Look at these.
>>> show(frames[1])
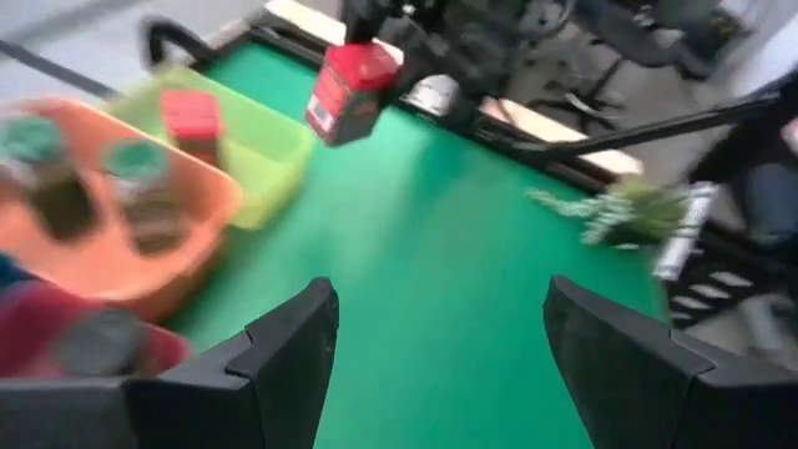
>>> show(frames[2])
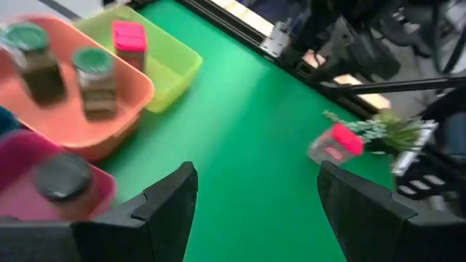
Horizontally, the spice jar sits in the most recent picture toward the left.
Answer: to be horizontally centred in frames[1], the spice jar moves right.
